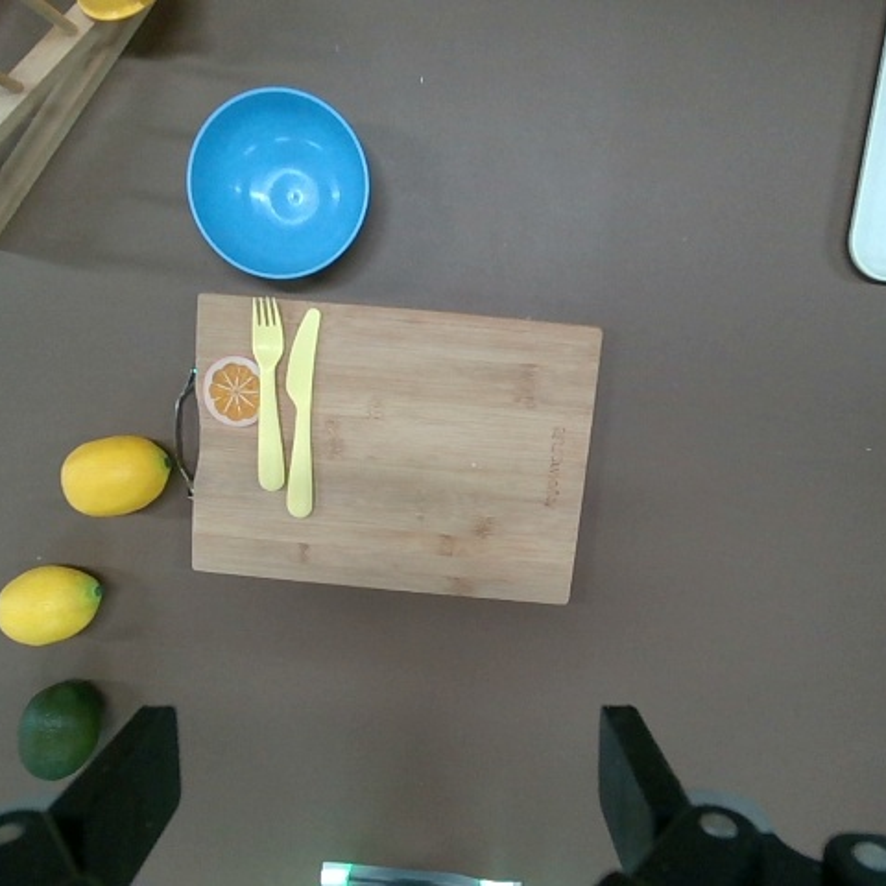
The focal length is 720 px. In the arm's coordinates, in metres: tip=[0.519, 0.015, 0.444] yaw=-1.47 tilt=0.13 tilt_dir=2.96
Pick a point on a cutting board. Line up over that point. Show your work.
Cutting board: at (449, 416)
Going straight down, the gripper lands at: (442, 412)
Gap right in the image ≈ 0.006 m
Gap up in the image ≈ -0.003 m
Image right, in the arm's axes = (cos(yaw), sin(yaw)) = (cos(-1.47), sin(-1.47)) = (0.101, -0.995)
Image up, in the arm's axes = (-sin(yaw), cos(yaw)) = (0.995, 0.101)
Move = gap right × image right + gap up × image up = 0.006 × (0.101, -0.995) + (-0.003) × (0.995, 0.101) = (-0.002, -0.006) m
New position = tip + move = (0.519, 0.015) + (-0.002, -0.006) = (0.517, 0.009) m
Length of the move = √((-0.002)² + (-0.006)²) = 0.006 m
Already lined up (within 0.02 m)? 0.006 < 0.02, so yes
